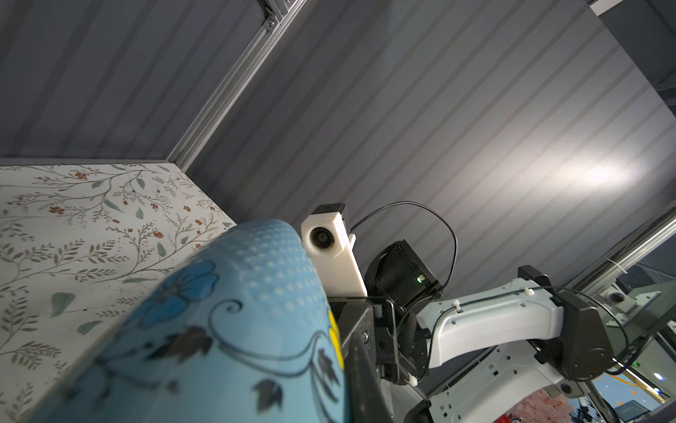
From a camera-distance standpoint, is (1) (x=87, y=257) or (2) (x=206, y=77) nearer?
(1) (x=87, y=257)

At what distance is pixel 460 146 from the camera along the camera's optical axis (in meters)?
0.610

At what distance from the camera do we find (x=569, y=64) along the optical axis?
558mm

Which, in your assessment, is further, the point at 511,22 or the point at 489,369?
the point at 511,22

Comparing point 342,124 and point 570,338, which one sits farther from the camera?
point 342,124

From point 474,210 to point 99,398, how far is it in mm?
720

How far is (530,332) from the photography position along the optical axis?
299mm

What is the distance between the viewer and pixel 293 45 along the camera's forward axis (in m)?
0.601

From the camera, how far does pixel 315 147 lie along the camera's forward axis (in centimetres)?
64.1

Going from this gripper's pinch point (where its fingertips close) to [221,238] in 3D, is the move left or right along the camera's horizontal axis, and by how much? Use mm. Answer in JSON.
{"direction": "left", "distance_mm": 48}

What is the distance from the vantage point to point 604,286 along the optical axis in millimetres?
631

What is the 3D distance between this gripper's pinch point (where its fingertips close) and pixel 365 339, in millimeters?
92

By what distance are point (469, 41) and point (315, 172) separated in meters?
0.478

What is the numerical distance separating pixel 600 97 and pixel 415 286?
70.3cm

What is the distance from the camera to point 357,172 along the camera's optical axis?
25.34 inches

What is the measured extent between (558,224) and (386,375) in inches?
27.22

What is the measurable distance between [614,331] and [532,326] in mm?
122

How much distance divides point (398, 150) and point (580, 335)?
465mm

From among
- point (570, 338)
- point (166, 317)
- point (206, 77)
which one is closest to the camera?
point (166, 317)

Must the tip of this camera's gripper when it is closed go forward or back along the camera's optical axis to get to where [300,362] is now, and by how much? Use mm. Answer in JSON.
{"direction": "back", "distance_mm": 34}

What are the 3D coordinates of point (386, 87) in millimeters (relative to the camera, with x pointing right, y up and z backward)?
(122, 294, -600)

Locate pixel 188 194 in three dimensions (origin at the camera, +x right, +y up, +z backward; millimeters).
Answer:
(-368, 40, -581)

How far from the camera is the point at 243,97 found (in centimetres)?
63.4

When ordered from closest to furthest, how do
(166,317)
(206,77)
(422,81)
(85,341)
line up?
(166,317), (85,341), (206,77), (422,81)

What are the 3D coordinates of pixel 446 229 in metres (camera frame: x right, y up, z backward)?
(0.297, -0.046, -0.652)

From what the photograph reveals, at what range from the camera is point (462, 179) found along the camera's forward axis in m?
0.624

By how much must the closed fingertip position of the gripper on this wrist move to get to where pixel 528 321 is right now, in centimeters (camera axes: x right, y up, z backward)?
(23.8, -7.7, -20.1)
